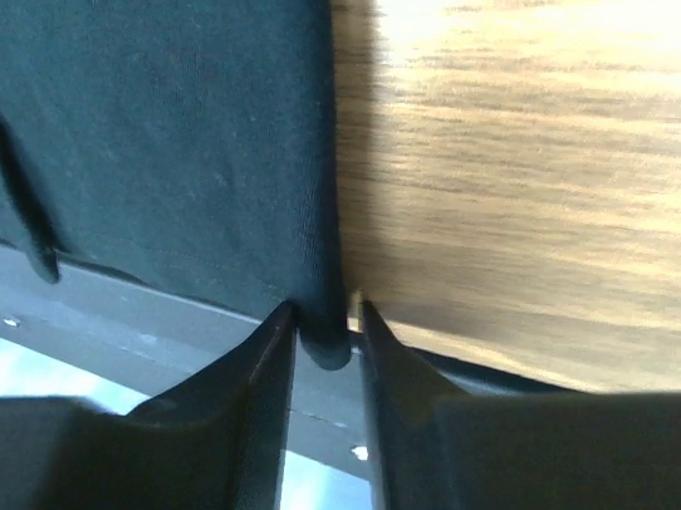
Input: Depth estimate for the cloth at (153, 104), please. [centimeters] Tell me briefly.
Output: Approximately 11.8 cm.
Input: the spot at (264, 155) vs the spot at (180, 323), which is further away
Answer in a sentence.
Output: The spot at (180, 323) is farther.
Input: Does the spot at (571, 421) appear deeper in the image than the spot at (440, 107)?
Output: No.
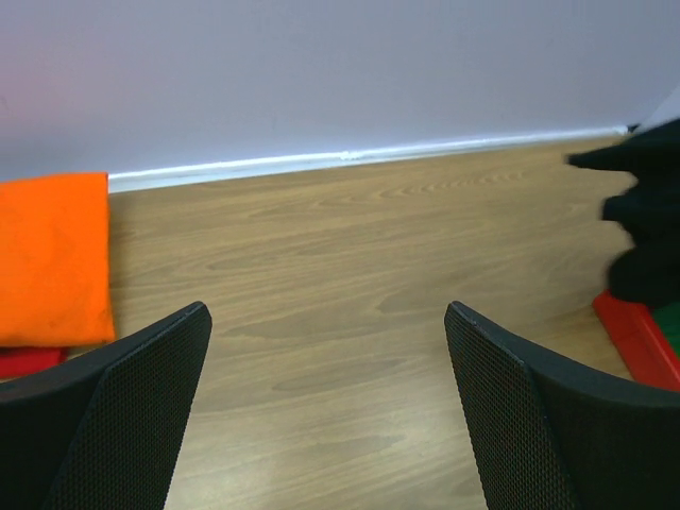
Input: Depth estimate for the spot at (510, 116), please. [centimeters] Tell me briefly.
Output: Approximately 66.9 cm.
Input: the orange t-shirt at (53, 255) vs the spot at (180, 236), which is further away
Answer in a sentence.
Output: The spot at (180, 236) is farther.
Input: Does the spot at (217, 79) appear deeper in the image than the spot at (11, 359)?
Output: Yes.
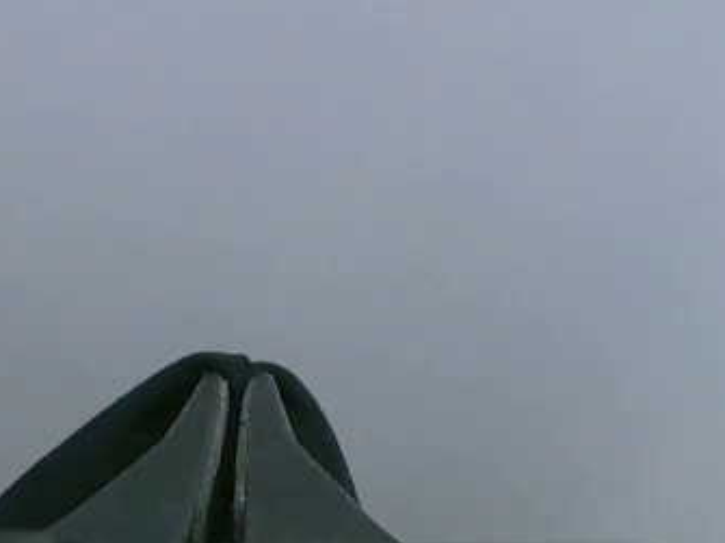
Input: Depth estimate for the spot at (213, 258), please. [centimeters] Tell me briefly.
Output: Approximately 36.9 cm.
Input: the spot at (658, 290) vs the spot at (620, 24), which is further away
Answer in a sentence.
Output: The spot at (658, 290) is farther.
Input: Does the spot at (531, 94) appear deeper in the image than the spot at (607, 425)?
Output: No.
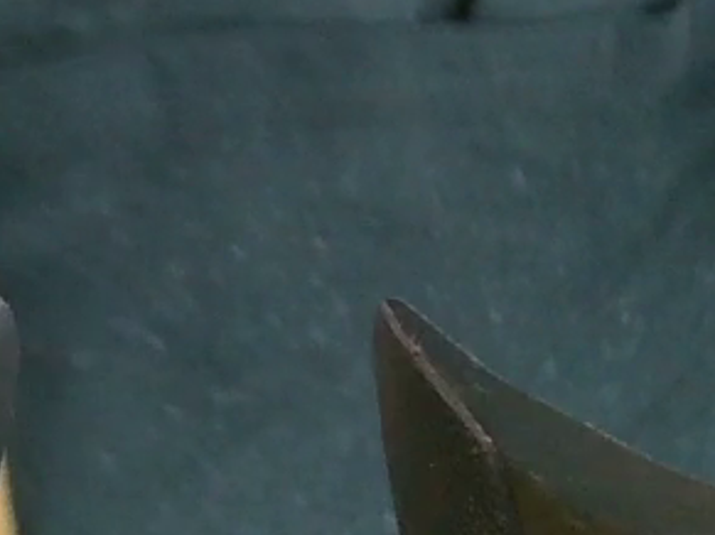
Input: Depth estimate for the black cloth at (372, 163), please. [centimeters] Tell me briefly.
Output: Approximately 24.5 cm.
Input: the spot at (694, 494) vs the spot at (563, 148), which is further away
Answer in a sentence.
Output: The spot at (563, 148) is farther.
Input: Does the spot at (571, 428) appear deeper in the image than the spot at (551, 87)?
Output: No.
